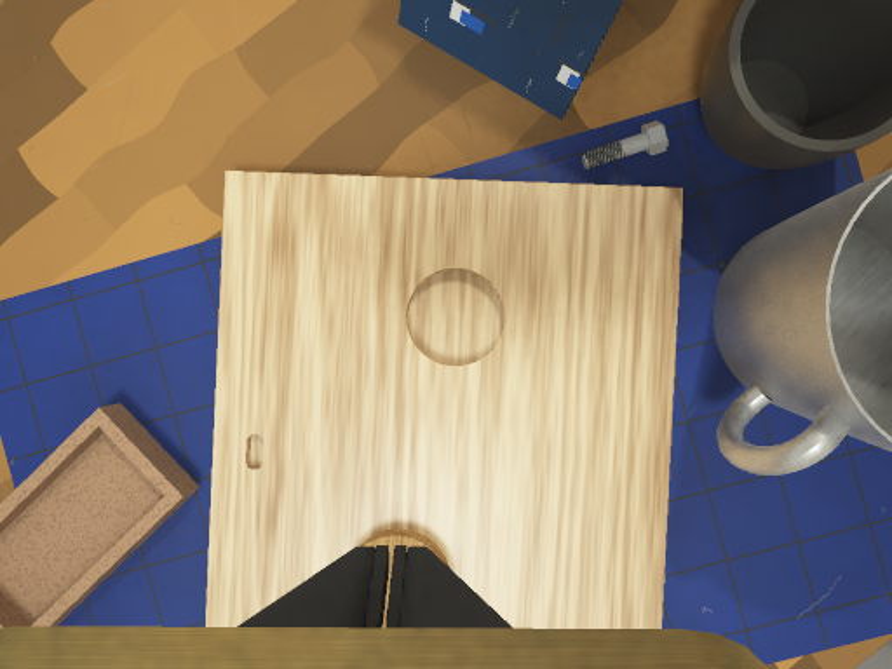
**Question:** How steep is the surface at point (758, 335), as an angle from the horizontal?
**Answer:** 87 degrees

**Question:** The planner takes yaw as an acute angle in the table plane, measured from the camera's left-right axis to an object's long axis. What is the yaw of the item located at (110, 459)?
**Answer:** 44 degrees

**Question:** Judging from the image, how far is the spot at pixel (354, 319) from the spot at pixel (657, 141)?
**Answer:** 0.16 meters

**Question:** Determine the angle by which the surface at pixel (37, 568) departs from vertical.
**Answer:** 90 degrees

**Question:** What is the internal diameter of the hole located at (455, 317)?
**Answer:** 0.04 meters

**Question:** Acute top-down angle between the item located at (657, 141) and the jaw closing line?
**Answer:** 18 degrees

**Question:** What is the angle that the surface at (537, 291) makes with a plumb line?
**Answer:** 90 degrees

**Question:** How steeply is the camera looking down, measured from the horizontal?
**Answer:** 87 degrees

